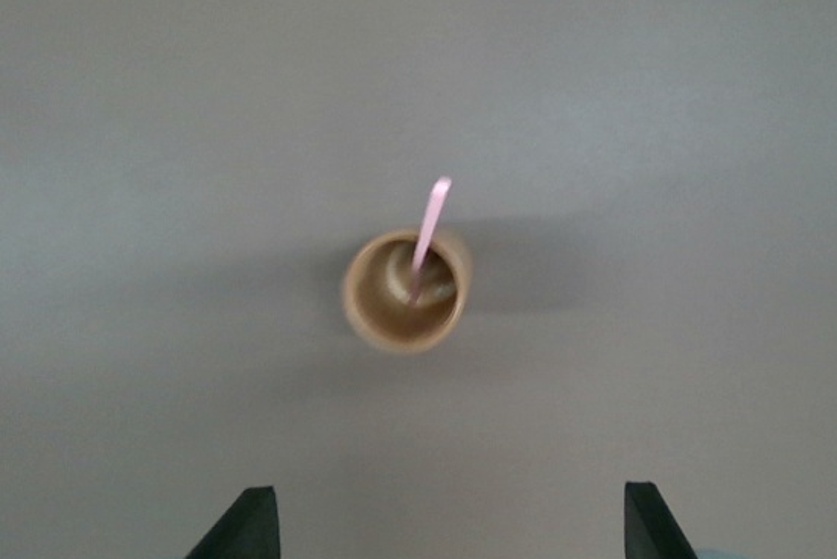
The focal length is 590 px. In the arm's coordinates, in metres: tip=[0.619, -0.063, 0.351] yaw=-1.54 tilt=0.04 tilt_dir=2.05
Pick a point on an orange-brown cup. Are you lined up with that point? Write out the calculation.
Orange-brown cup: at (393, 323)
Spot straight below the gripper: (489, 292)
Error right in the picture ≈ -0.071 m
Error up in the picture ≈ -0.012 m
Picture right, in the arm's axes = (cos(yaw), sin(yaw)) = (cos(-1.54), sin(-1.54)) = (0.031, -1.000)
Picture up, in the arm's axes = (-sin(yaw), cos(yaw)) = (1.000, 0.031)
Move = error right · picture right + error up · picture up = -0.071 · (0.031, -1.000) + (-0.012) · (1.000, 0.031) = (-0.014, 0.071) m
New position = tip + move = (0.619, -0.063) + (-0.014, 0.071) = (0.605, 0.008) m
Distance to move = √((-0.014)² + 0.071²) = 0.072 m
Lined up (within 0.02 m)? 0.072 ≥ 0.02, so no
